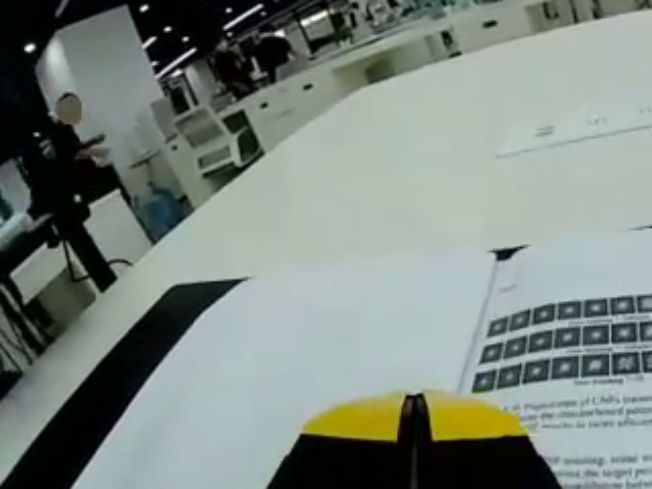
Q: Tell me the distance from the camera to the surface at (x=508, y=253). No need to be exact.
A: approximately 190mm
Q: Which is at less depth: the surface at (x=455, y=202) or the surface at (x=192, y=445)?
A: the surface at (x=192, y=445)
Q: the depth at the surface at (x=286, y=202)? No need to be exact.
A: approximately 428mm
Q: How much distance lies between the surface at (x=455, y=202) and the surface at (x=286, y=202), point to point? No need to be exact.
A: approximately 208mm
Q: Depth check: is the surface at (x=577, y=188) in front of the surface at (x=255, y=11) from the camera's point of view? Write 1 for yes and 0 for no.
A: 1
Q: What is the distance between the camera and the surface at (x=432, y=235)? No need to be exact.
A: approximately 239mm
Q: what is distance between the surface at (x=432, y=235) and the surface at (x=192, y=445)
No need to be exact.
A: approximately 169mm
